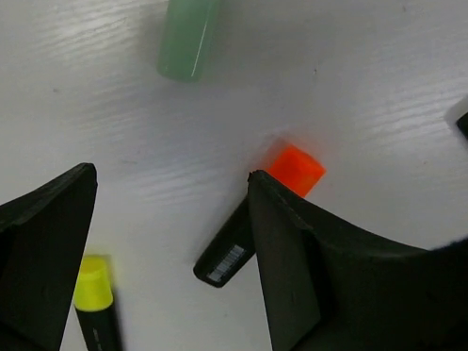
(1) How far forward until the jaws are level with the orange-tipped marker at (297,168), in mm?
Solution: 32 mm.
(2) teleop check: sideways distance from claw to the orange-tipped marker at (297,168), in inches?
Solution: 2.6 in right, approximately.
